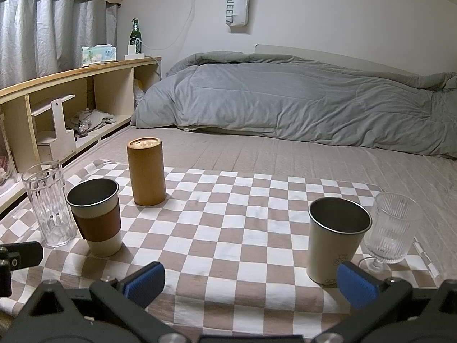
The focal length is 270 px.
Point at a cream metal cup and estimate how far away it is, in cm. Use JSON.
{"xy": [336, 237], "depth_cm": 30.2}
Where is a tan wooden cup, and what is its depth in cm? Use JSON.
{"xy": [146, 171], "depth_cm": 47.1}
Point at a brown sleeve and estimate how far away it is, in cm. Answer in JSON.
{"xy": [97, 221], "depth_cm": 32.7}
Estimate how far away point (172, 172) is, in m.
0.627
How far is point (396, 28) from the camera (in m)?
1.187
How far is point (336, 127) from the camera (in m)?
1.138
